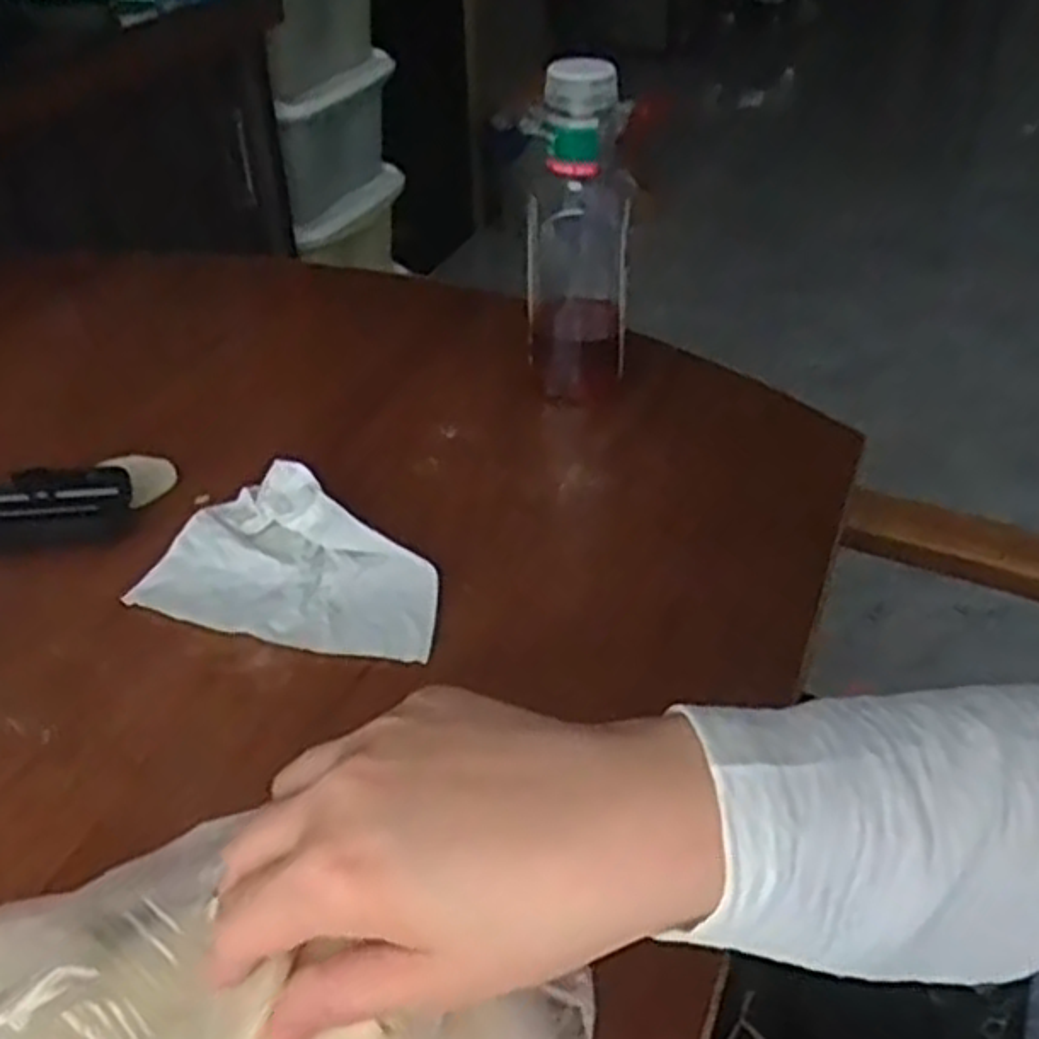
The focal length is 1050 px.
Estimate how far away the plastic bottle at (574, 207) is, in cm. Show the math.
Edges: (578, 56), (578, 399)
True size ≈ 21.3 cm
Size in pixels = 399 − 56 = 343 px
Distance = focal length × true size ÷ size in pixels = 1050 × 21.3 ÷ 343 = 65.2 cm
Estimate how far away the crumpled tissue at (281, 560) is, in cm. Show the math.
Edges: (132, 586), (430, 655)
True size ≈ 15.8 cm
Size in pixels = √((430 − 132)² + (655 − 586)²) = 306 px
Distance = focal length × true size ÷ size in pixels = 1050 × 15.8 ÷ 306 = 54.2 cm
